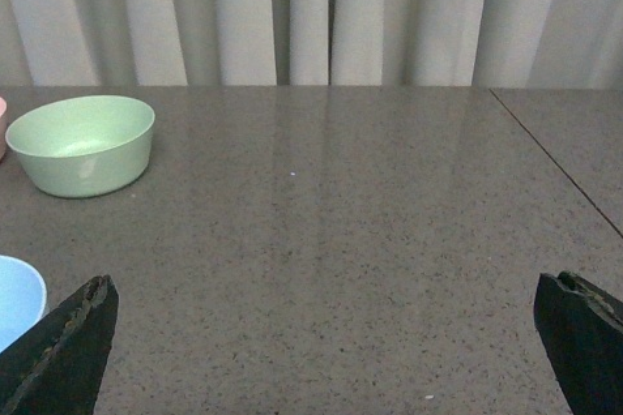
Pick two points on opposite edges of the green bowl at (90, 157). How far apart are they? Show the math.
Actual span ~ 11.0 cm
Edges: (9, 146), (150, 146)
Span in pixels = 150 - 9 = 141 px
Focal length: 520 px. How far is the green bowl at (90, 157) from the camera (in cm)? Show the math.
Depth = focal length * actual span / span in pixels = 520 * 11.0 / 141 = 40.6 cm
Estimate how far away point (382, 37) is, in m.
0.616
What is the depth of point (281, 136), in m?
0.512
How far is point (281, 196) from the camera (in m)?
0.418
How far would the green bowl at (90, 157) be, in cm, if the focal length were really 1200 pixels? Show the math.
Depth = focal length * actual span / span in pixels = 1200 * 11.0 / 141 = 93.6 cm
